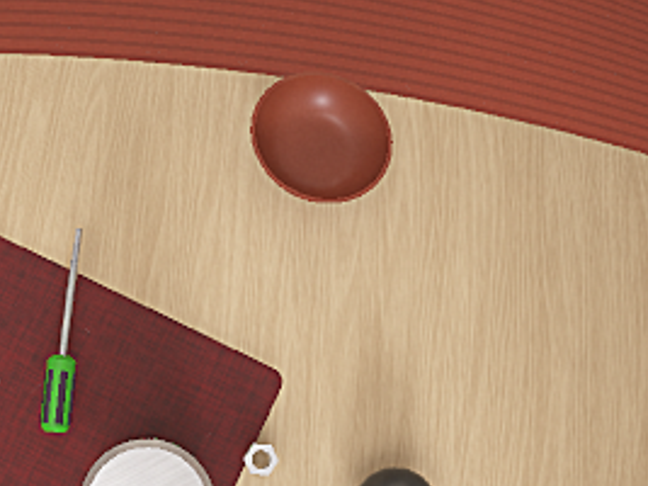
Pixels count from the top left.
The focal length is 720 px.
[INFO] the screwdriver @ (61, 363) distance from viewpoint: 0.417 m
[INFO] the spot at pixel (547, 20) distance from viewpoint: 1.592 m
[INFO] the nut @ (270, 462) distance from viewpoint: 0.439 m
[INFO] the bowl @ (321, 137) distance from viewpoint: 0.517 m
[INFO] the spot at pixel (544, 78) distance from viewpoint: 1.540 m
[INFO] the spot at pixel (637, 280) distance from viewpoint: 0.557 m
